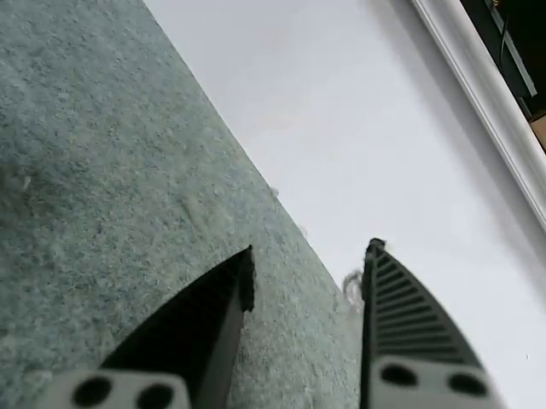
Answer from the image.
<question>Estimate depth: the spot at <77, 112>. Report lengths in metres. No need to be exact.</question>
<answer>0.27 metres.</answer>
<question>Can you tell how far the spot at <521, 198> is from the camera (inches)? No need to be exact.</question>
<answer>16 inches.</answer>
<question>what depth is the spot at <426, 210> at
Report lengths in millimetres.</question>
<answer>441 millimetres.</answer>
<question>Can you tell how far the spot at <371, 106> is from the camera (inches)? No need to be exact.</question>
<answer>16 inches.</answer>
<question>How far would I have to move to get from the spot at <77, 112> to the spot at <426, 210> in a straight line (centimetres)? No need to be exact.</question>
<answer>36 centimetres.</answer>
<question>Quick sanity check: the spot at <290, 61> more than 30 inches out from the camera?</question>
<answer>Nope.</answer>
